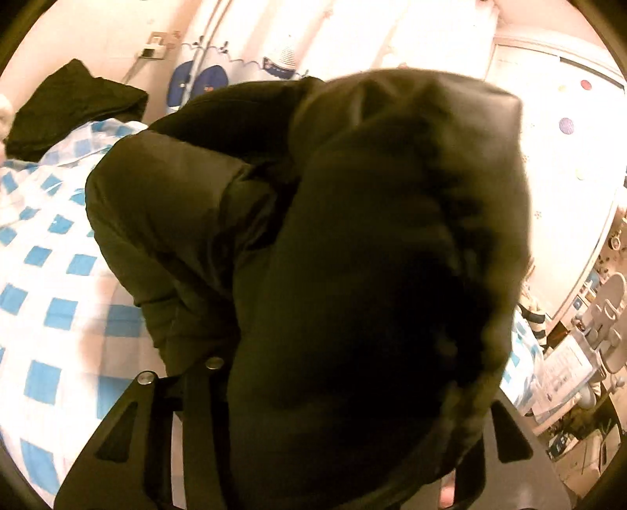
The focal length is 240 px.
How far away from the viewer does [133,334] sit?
0.22 metres

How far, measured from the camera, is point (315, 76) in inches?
35.52

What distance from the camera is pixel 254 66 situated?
2.587 feet

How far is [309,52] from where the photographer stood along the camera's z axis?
81.8cm

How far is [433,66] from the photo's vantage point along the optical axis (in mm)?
985

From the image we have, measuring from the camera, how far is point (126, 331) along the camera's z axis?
8.40 inches

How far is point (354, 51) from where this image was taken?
85.7cm

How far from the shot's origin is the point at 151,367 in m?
0.20
